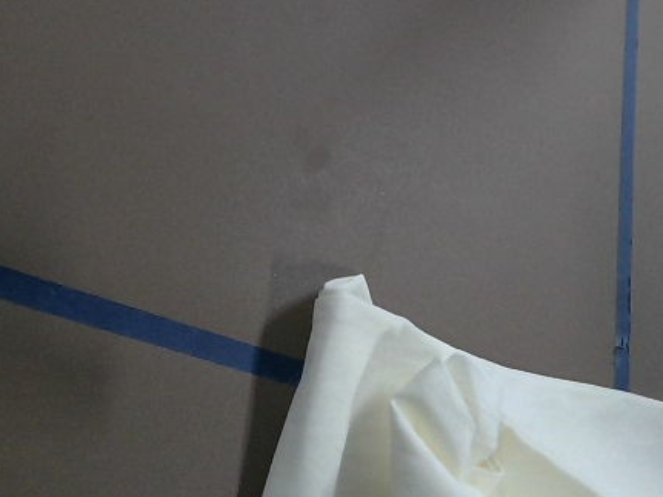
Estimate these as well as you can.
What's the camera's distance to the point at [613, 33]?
I'd estimate 40.6 cm.
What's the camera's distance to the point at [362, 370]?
I'd estimate 25.4 cm.
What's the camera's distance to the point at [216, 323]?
I'd estimate 25.0 cm.
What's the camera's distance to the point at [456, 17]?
I'd estimate 34.7 cm.
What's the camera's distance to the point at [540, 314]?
I'd estimate 32.8 cm.
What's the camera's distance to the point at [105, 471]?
I'd estimate 22.0 cm.
